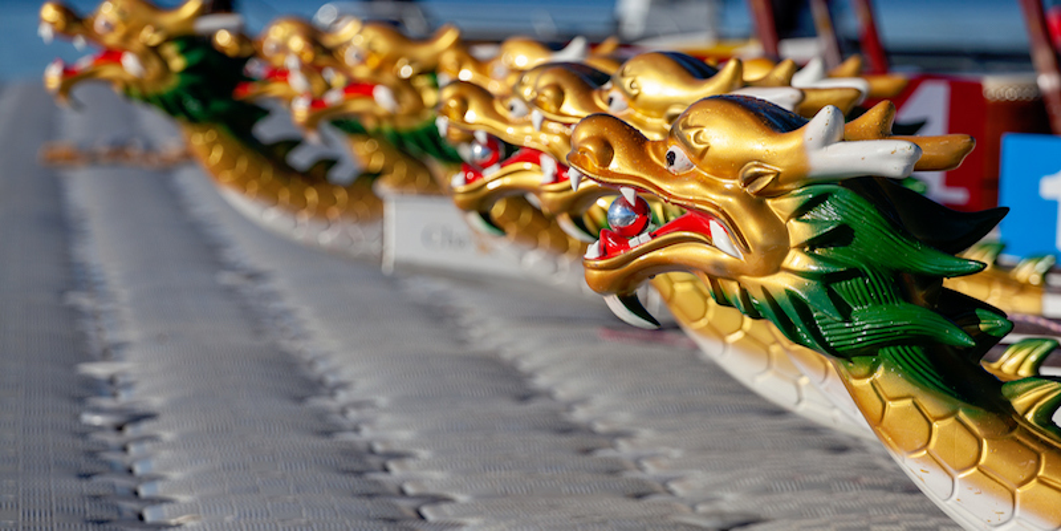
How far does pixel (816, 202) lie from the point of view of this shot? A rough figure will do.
Around 2.49 metres.

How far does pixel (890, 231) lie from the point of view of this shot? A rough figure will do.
Around 2.49 metres.

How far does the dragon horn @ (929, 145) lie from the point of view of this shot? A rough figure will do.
Around 2.47 metres.

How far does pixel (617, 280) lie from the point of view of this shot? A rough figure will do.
Around 2.68 metres.

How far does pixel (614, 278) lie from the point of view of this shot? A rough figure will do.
Around 2.68 metres.

